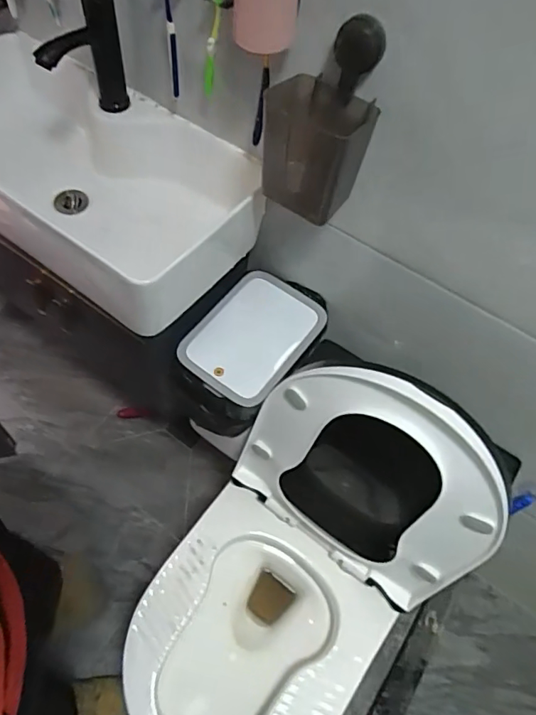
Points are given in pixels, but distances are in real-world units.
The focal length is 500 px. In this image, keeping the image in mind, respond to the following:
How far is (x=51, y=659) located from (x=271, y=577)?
1.766ft

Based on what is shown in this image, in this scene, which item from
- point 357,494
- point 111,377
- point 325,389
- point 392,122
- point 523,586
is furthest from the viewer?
point 111,377

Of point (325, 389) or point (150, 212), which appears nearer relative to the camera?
point (325, 389)

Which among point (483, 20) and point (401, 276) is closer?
point (483, 20)

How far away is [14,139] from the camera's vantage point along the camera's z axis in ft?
2.781

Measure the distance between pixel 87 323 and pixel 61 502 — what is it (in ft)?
1.825

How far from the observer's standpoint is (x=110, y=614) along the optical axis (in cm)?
114.6

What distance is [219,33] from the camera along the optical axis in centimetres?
63.7

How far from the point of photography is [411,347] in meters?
0.882

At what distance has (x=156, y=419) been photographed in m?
1.440

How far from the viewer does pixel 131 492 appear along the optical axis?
131.8 cm

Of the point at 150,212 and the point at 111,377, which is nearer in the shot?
the point at 150,212

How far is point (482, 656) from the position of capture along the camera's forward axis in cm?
123.1

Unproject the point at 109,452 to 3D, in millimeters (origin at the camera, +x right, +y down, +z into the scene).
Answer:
(-449, 269, 1375)

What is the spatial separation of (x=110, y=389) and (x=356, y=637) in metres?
0.932

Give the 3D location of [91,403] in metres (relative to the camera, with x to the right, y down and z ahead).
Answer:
(-0.526, 0.137, 1.439)

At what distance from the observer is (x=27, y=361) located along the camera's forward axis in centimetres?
146.7

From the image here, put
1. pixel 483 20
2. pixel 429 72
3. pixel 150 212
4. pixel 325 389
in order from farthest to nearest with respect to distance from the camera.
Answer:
pixel 150 212, pixel 325 389, pixel 429 72, pixel 483 20

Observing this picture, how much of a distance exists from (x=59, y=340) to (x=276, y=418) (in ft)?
3.097

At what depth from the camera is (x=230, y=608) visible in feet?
3.346

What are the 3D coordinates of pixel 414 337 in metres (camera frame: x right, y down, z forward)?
(0.243, -0.033, 0.866)

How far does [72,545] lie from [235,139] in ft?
3.323

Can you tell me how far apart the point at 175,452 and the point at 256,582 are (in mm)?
467
